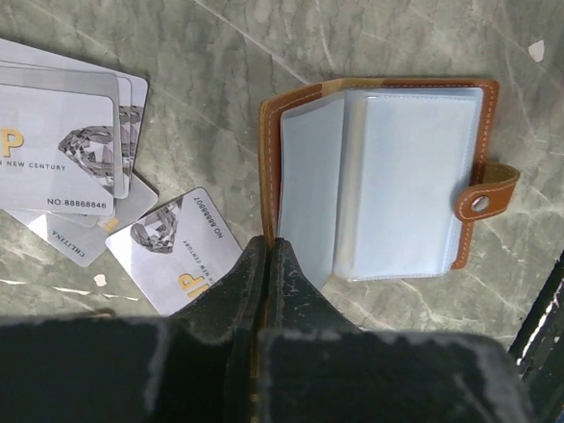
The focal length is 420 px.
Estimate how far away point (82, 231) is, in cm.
19.6
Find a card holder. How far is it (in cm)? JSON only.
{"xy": [395, 182], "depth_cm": 19.8}
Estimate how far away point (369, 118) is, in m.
0.184
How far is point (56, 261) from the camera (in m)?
0.203
